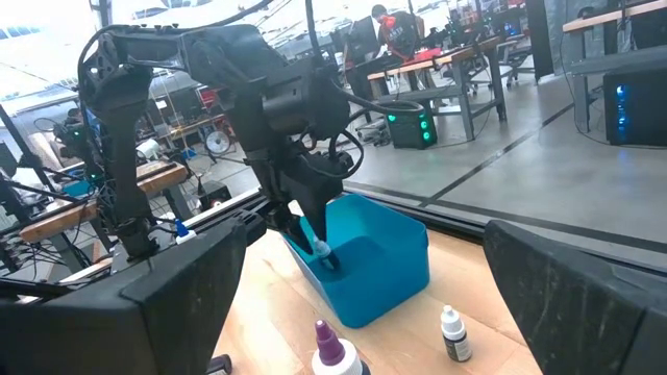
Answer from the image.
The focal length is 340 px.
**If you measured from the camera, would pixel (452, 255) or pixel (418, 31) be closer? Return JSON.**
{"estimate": "pixel (452, 255)"}

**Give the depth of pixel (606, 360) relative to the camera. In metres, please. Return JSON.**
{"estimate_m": 0.06}

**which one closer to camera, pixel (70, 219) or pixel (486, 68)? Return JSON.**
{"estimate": "pixel (70, 219)"}

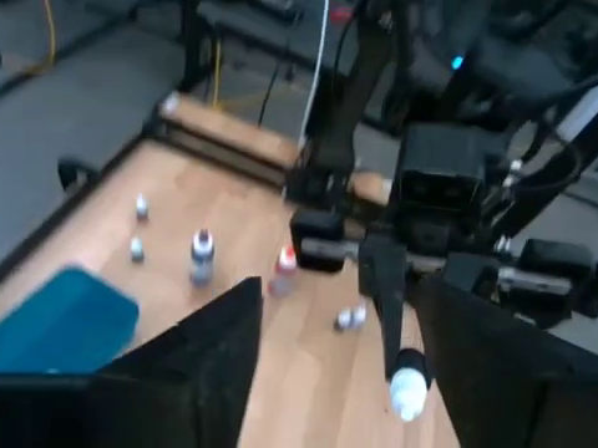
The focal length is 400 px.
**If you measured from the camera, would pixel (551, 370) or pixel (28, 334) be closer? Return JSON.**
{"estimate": "pixel (551, 370)"}

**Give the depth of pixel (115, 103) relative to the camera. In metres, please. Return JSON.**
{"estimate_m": 2.21}

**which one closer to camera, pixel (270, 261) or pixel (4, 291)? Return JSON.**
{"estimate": "pixel (4, 291)"}

